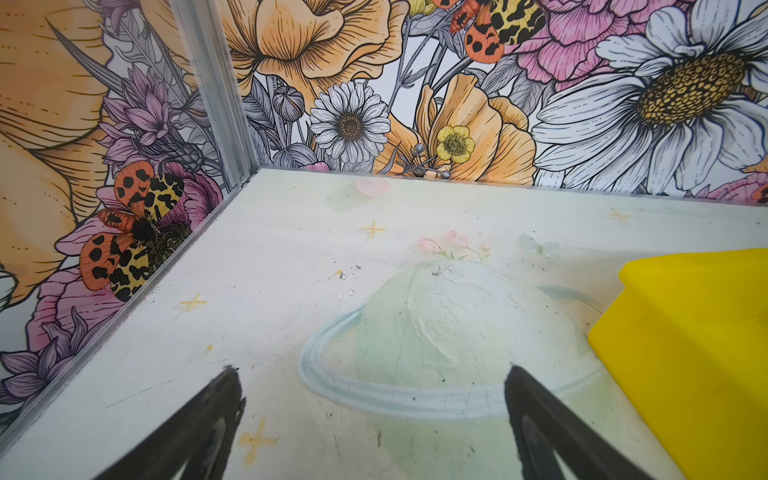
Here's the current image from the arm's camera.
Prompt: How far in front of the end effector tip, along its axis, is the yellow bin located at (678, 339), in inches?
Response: 1.9

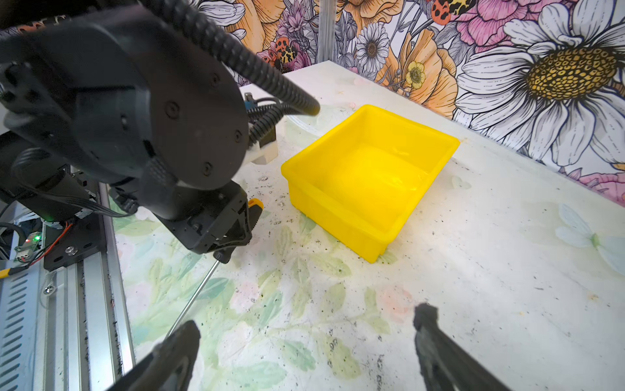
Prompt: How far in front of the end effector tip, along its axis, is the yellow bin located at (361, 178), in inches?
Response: 12.4

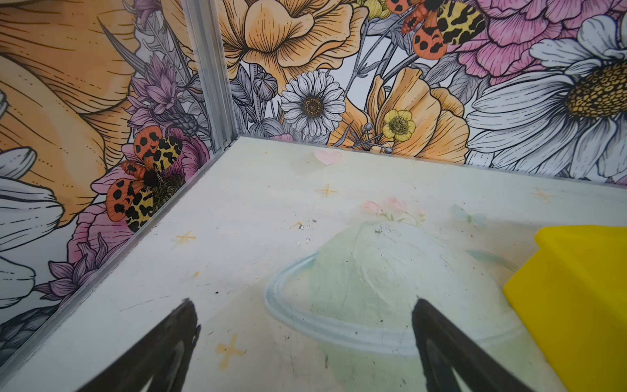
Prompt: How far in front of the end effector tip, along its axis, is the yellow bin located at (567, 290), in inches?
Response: 1.9

